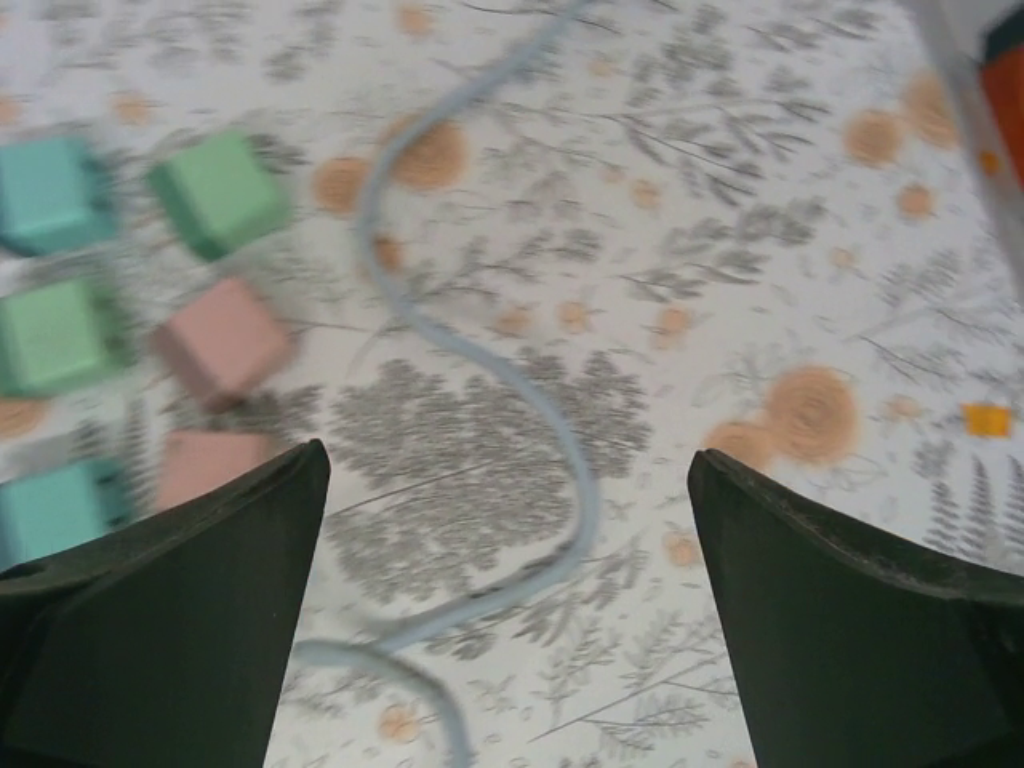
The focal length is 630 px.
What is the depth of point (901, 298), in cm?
30.4
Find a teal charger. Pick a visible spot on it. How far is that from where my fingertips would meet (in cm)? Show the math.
Where the fingertips would meet: at (507, 462), depth ≈ 14.9 cm
Teal charger: at (55, 188), depth ≈ 26.0 cm
Forward = object depth - fingertip depth = 26.0 - 14.9 = 11.1 cm
Right of the fingertips ≈ -19.1 cm
Down from the fingertips ≈ -10.0 cm
Total distance = √(forward² + right² + down²) = √(11.1² + (-19.1)² + (-10.0)²) = 24.2 cm
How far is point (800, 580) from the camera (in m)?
0.092
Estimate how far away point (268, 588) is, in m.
0.114
